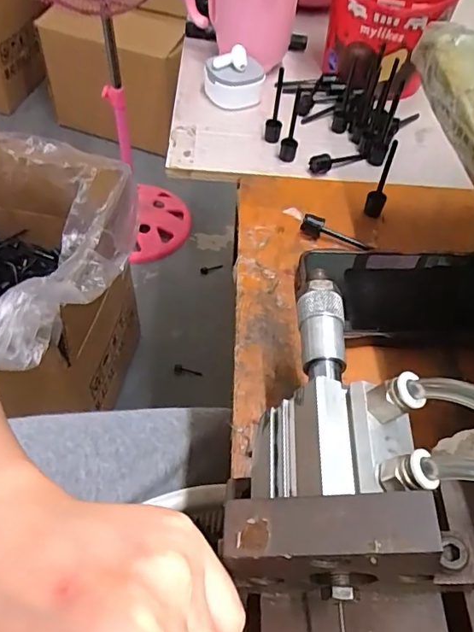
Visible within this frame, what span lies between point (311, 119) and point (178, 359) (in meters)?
0.74

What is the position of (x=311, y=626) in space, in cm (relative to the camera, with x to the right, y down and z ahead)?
(3.2, 13.2, 20.5)

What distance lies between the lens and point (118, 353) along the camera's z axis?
1022 millimetres

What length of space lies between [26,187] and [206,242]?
1.836 ft

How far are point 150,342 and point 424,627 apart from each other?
3.386ft

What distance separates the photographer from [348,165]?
1.510 ft

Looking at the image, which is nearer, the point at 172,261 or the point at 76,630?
the point at 76,630

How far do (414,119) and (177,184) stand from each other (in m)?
1.07

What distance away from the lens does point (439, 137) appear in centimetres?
50.0

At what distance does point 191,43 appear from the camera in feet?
1.91

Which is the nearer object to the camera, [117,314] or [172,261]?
[117,314]

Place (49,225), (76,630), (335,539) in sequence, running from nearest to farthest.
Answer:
(76,630), (335,539), (49,225)

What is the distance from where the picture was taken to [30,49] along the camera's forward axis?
1700mm

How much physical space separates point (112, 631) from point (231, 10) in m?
0.53

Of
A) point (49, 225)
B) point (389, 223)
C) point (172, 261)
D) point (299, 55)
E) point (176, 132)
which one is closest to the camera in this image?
point (389, 223)

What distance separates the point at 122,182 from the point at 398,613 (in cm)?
79.1

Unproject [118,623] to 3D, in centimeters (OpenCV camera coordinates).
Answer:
(-3.0, 7.7, 12.2)

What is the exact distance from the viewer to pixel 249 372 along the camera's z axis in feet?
1.03

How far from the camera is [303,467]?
0.20 m

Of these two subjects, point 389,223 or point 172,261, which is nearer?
point 389,223

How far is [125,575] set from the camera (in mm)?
134

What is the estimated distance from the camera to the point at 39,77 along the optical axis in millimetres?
1746

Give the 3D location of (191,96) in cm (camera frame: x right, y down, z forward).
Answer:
(-4.4, -21.3, 51.2)
